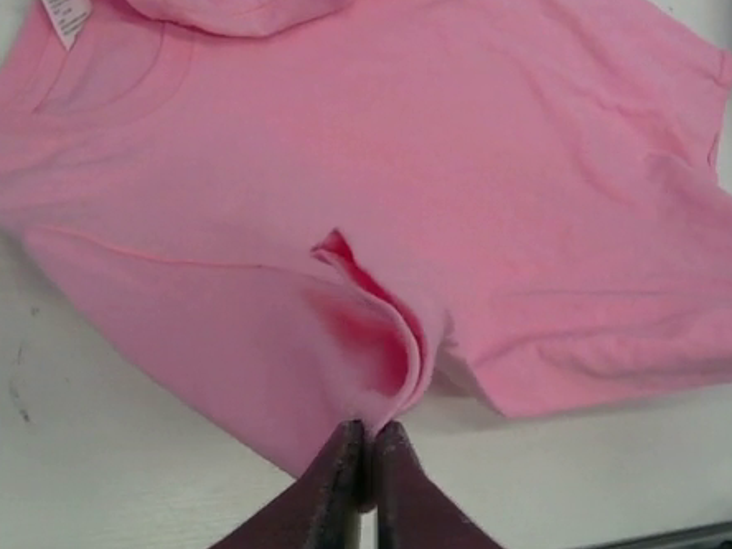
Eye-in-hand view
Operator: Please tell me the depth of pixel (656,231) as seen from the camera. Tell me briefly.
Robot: Looking through the camera, pixel (656,231) is about 516 millimetres away.
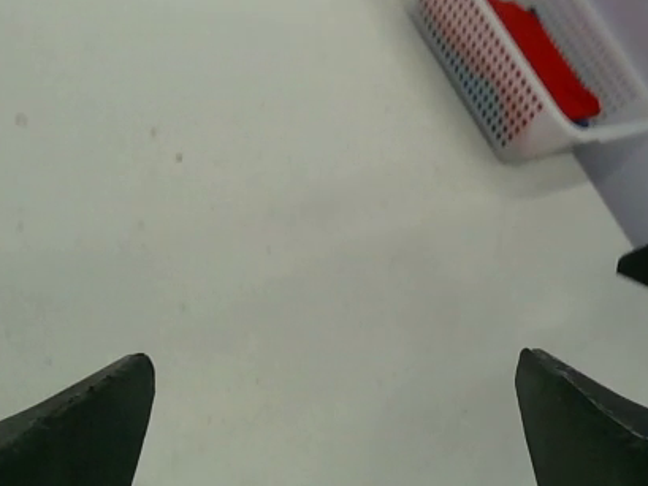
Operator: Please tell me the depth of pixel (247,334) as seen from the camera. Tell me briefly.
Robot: Looking through the camera, pixel (247,334) is about 434 millimetres away.
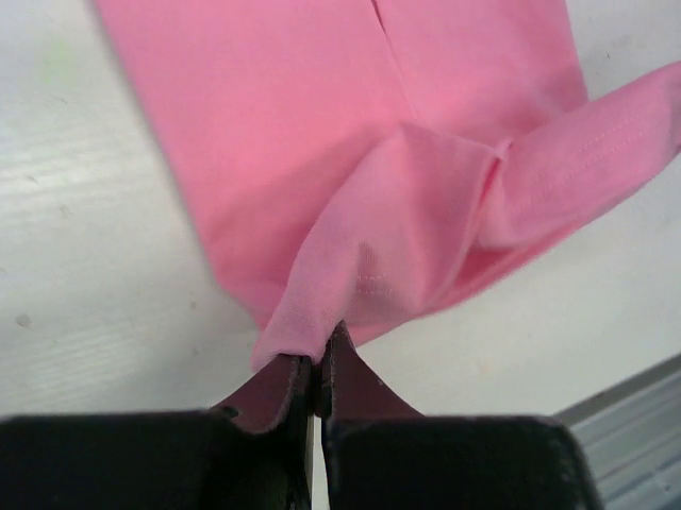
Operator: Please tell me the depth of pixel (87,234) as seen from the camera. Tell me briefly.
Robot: Looking through the camera, pixel (87,234) is about 167 millimetres away.
